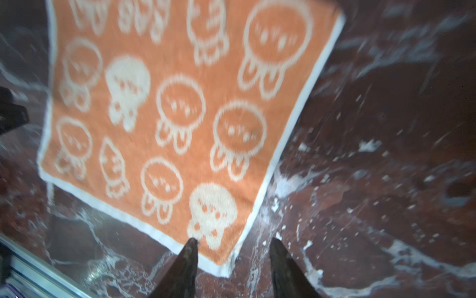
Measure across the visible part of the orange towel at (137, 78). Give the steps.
Real size: about 26.7 cm
Edges: (50, 39), (284, 145)
Apparent size = sqrt((284 - 50)^2 + (145 - 39)^2) = 257 px
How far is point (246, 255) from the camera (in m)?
0.178
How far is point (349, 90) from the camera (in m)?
0.134
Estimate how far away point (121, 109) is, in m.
0.178
